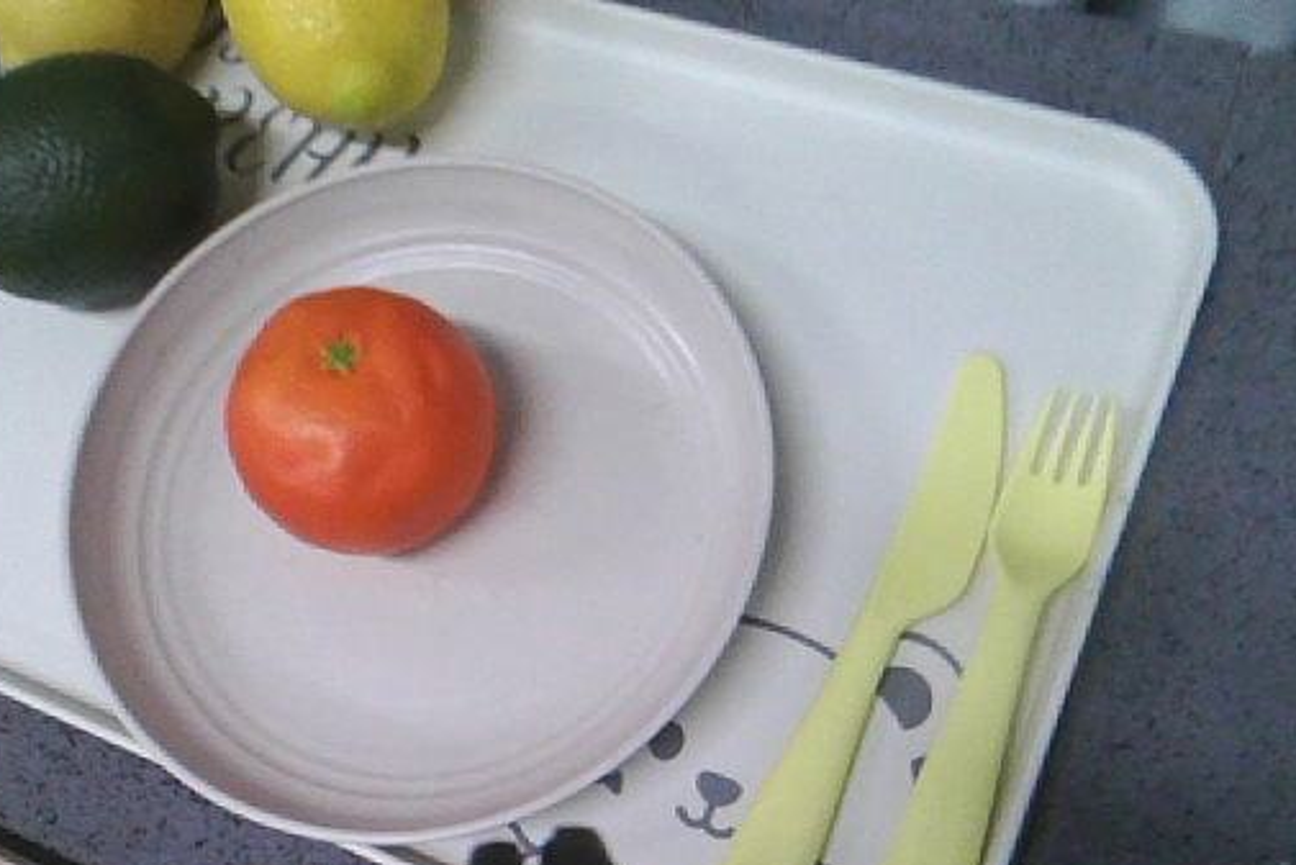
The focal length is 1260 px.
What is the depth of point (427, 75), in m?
0.380
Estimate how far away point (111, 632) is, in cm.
34.8
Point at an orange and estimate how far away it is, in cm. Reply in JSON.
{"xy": [360, 419], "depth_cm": 31.2}
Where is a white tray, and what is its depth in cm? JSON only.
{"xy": [845, 180], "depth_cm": 37.5}
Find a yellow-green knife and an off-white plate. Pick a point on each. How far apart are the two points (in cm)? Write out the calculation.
Yellow-green knife: pixel (871, 655), depth ≈ 32.8 cm
Off-white plate: pixel (563, 619), depth ≈ 34.9 cm
Gap in the image plane ≈ 8.0 cm
Depth gap = 34.9 - 32.8 = 2.1 cm
Distance = sqrt(gap in the image plane^2 + depth gap^2) = sqrt(8.0^2 + 2.1^2) = 8.3 cm
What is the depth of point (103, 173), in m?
0.353
